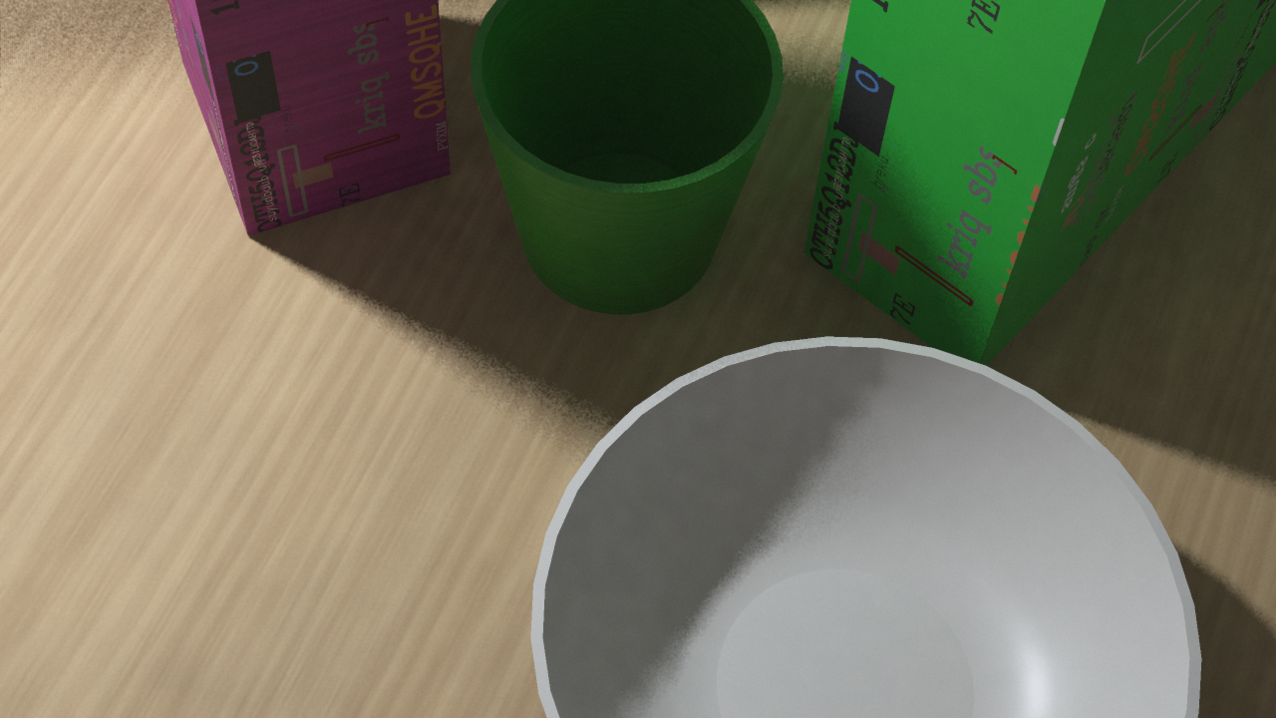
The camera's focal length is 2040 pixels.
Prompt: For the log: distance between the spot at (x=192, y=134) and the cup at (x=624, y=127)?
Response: 13.6 cm

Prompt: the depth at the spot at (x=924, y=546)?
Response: 56.9 cm

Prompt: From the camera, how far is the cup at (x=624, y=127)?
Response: 63.0 cm

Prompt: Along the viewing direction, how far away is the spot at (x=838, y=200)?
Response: 59.2 cm

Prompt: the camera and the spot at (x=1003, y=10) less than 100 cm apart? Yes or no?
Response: yes

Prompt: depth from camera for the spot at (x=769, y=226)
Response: 63.1 cm

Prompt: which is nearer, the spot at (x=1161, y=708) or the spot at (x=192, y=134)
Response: the spot at (x=1161, y=708)

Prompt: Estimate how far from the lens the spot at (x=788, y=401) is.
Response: 56.2 cm

